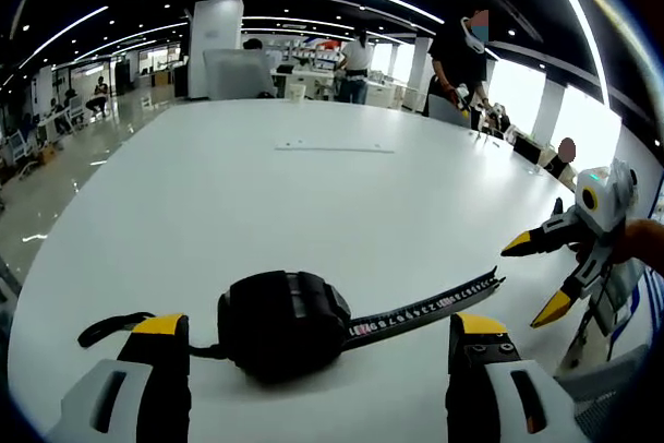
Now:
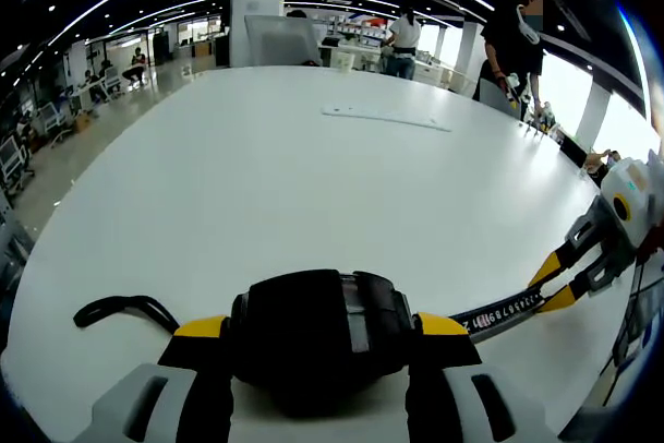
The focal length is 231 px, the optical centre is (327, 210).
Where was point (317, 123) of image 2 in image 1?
[274, 158]
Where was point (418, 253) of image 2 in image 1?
[367, 265]
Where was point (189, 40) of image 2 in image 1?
[149, 69]
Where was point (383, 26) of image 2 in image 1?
[336, 48]
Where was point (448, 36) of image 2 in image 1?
[401, 53]
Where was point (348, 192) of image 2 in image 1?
[304, 220]
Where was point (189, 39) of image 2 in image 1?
[149, 68]
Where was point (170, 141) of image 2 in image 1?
[143, 180]
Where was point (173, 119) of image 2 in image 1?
[143, 158]
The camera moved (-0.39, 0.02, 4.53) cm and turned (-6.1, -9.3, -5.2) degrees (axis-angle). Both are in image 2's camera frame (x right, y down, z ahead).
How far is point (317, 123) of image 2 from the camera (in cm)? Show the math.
In image 1: (274, 158)
Lens distortion: small
Without the rotation = (274, 158) rotated by (6.1, 9.3, 5.2) degrees = (317, 130)
Shift in y = 130 - 123 = 7 px, too small to triangulate
Estimated depth: about 38.9 cm
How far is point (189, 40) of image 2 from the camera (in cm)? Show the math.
In image 1: (149, 69)
Lens distortion: too large to triangulate
Estimated depth: about 363.2 cm
